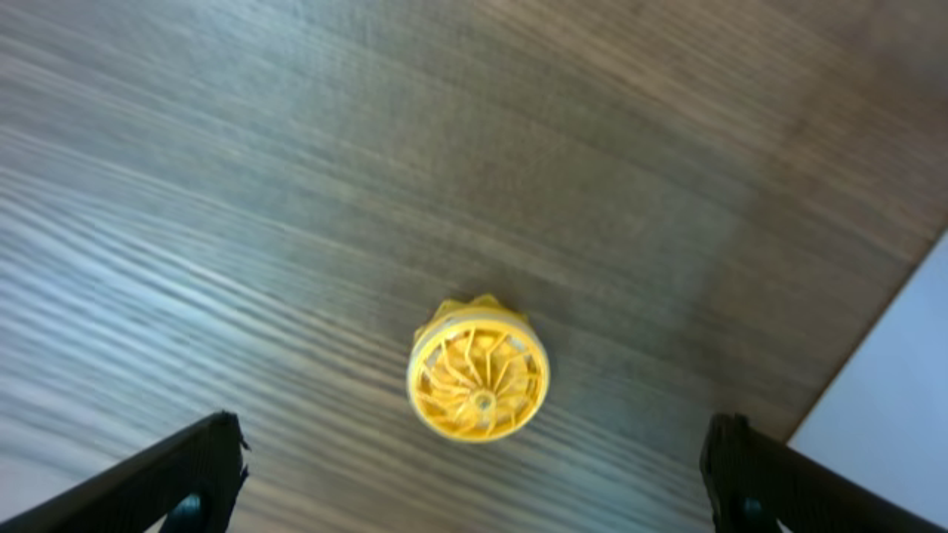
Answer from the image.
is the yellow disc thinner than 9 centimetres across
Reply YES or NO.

YES.

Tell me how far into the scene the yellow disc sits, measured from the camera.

Approx. 17.0 centimetres.

